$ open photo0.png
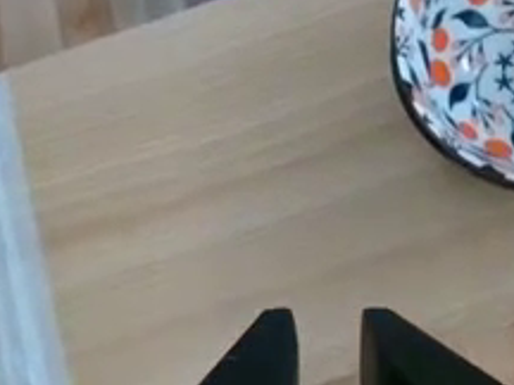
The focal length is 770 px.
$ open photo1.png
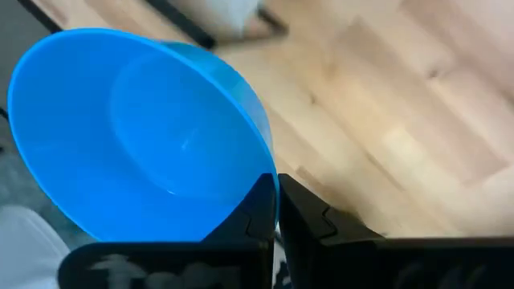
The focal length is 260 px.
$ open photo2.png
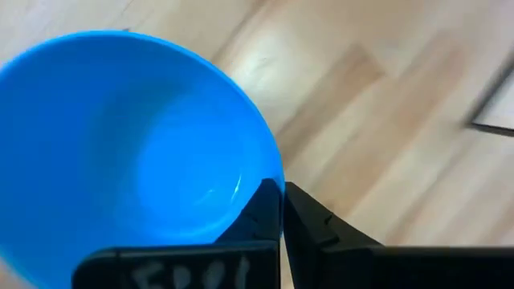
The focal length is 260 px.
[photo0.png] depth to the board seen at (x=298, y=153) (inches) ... 14.3
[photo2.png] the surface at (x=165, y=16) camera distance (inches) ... 5.0
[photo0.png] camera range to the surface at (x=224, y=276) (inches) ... 13.8
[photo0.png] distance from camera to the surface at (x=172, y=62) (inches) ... 15.3
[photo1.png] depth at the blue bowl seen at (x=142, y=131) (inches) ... 5.8
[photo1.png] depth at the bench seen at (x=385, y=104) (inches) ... 11.1
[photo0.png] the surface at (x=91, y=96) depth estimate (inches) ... 15.3
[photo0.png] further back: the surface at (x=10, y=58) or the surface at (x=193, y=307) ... surface at (x=10, y=58)
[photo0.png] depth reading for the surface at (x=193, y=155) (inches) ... 14.6
